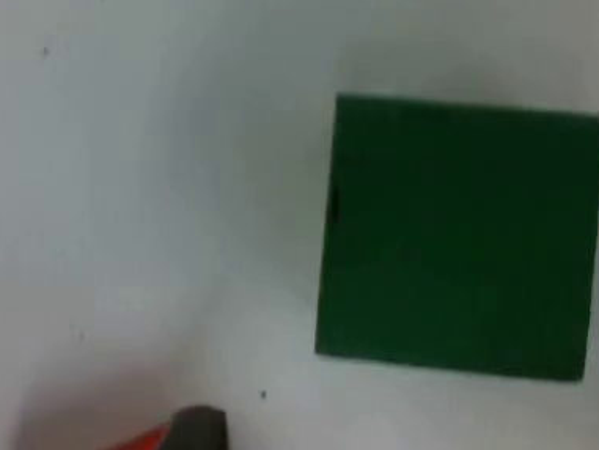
* **breadth of the green cube:** 49 millimetres
* **the green cube depth (from camera):** 175 millimetres
